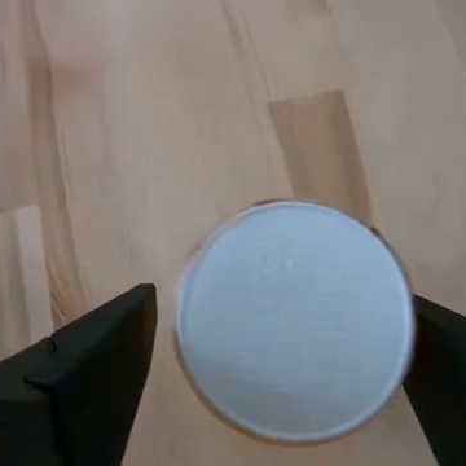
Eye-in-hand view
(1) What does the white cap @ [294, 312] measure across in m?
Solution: 0.043
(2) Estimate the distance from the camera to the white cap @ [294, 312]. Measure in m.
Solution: 0.076
